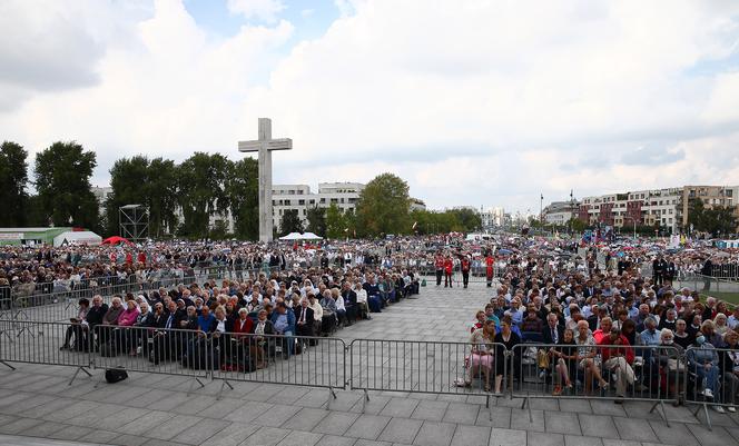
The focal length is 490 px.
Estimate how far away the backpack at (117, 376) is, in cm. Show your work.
Opposite edges: (104, 376), (128, 375)
Real span ~ 43.0 cm
Span in the image = sqrt((128 - 104)**2 + (376 - 375)**2) = 24 px
Distance from the camera = focal length * real span / span in the image = 490 * 43.0 / 24 = 877.9 cm
